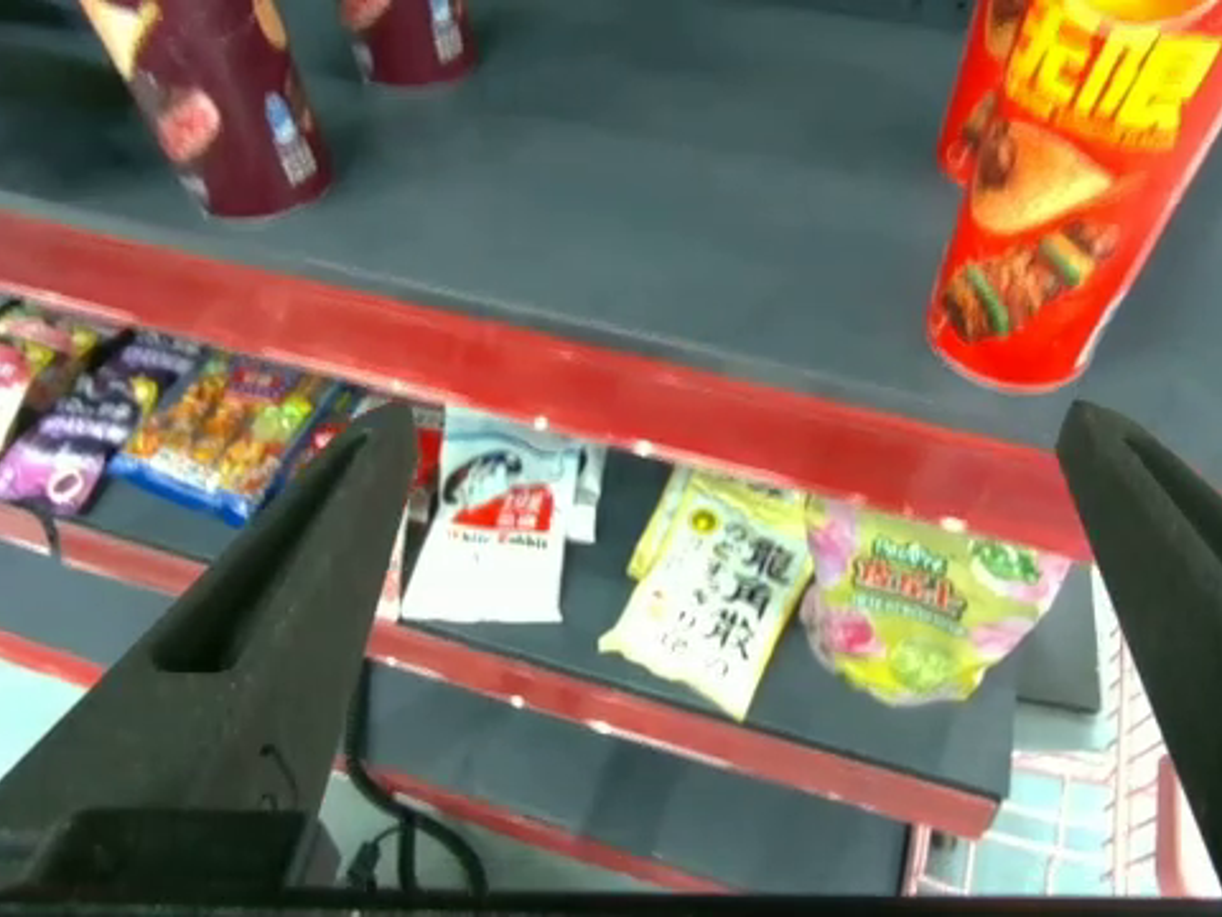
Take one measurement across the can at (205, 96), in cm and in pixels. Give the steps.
Actual span ≈ 6.3 cm
Endpoints: (151, 123), (290, 54)
Apparent span = √((290 − 151)² + (123 − 54)²) = 155 px
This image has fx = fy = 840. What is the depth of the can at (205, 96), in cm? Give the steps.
Distance = focal length × actual span ÷ apparent span = 840 × 6.3 ÷ 155 = 34.1 cm
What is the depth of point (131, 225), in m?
0.373
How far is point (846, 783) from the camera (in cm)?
65.4
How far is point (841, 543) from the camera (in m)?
0.590
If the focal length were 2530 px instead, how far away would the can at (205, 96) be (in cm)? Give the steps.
Distance = focal length × actual span ÷ apparent span = 2530 × 6.3 ÷ 155 = 102.8 cm
